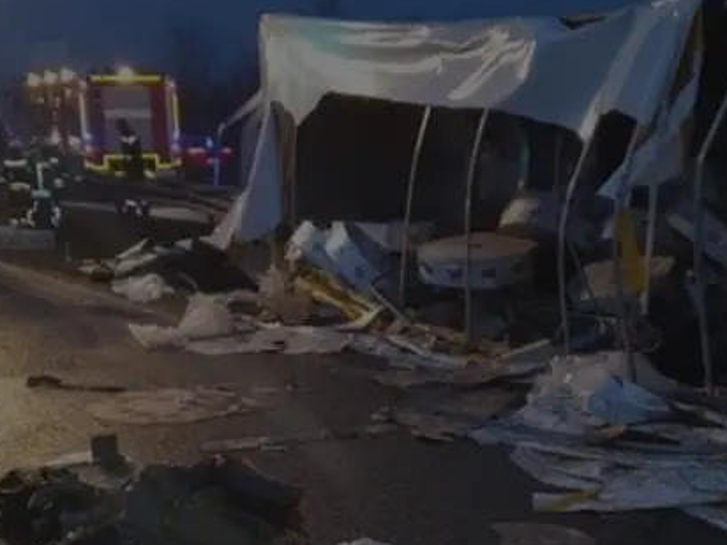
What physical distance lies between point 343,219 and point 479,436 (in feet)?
17.6

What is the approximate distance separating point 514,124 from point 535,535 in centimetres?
673

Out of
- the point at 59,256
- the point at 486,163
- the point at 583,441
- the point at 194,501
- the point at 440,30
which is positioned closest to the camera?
the point at 194,501

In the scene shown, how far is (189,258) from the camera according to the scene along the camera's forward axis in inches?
604

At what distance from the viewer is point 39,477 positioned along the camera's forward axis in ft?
22.2

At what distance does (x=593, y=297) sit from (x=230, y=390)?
2.51m

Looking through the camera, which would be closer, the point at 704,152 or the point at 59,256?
the point at 704,152

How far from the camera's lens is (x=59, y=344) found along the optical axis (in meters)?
11.9

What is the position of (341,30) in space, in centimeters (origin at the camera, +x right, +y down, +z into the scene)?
(-18, -198, 1225)

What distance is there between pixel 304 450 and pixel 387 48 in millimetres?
4306

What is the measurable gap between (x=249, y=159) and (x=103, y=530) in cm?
994

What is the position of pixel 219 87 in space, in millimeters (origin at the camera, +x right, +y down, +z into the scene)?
(-5975, -7698, 61999)

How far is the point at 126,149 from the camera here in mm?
26383

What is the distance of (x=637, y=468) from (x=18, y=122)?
2423 centimetres

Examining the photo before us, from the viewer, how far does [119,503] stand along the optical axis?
6.03 m

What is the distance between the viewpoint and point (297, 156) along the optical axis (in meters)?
13.2

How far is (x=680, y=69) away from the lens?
27.6ft

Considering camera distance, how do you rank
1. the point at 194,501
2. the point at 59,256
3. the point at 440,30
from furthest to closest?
the point at 59,256
the point at 440,30
the point at 194,501

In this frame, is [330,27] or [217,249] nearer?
[330,27]

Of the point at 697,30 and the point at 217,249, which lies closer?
the point at 697,30

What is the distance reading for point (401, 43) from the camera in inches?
445

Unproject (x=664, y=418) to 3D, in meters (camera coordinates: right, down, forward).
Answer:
(1.66, 0.81, 8.21)

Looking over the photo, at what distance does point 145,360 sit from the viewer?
36.4 ft
